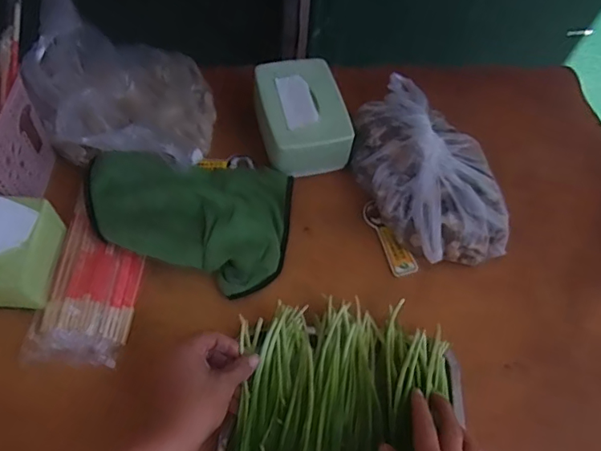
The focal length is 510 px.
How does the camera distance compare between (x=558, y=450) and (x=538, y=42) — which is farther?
(x=538, y=42)

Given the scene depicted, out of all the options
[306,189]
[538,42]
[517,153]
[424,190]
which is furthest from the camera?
[538,42]

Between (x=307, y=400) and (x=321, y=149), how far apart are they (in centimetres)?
31.7

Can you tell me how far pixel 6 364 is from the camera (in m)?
0.554

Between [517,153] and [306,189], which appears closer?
[306,189]

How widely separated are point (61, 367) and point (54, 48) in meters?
0.403

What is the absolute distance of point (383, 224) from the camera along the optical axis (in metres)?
0.685

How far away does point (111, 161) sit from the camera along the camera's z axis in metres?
0.632

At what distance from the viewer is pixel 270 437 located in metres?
0.511

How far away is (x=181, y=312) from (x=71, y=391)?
0.141 meters

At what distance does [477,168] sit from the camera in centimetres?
71.0

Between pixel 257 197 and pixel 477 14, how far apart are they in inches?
25.92

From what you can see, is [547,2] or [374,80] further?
[547,2]

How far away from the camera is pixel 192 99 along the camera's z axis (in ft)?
2.455

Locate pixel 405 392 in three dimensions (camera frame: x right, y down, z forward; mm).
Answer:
(108, 171, 528)

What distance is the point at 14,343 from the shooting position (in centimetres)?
56.4

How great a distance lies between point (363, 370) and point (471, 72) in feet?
1.964

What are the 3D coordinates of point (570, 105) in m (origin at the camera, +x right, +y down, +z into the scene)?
(0.444, -0.198, 0.847)

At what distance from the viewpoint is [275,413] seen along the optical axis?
20.63 inches

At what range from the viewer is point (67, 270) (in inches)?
23.69

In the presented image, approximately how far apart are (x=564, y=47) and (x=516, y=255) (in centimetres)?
67.3

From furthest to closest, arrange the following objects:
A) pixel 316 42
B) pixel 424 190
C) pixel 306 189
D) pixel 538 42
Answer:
pixel 538 42
pixel 316 42
pixel 306 189
pixel 424 190

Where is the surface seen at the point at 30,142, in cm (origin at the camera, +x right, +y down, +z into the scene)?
(-33.6, -10.3, 64.1)
